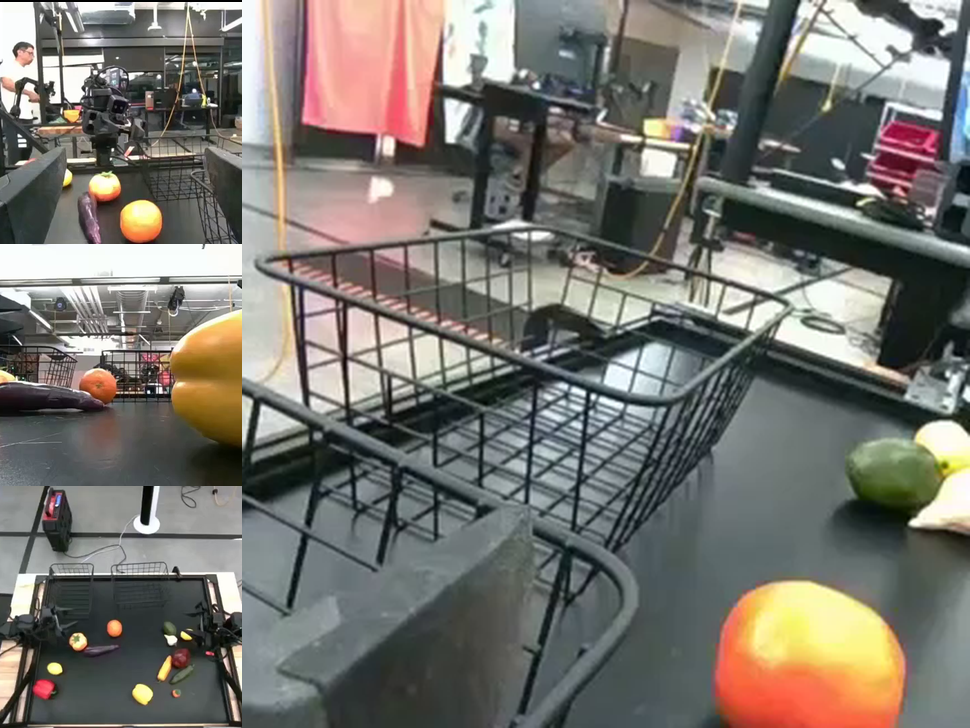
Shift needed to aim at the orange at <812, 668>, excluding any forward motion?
Just 0.03 m to the right and 0.12 m down.
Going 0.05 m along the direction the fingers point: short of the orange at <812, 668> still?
Yes
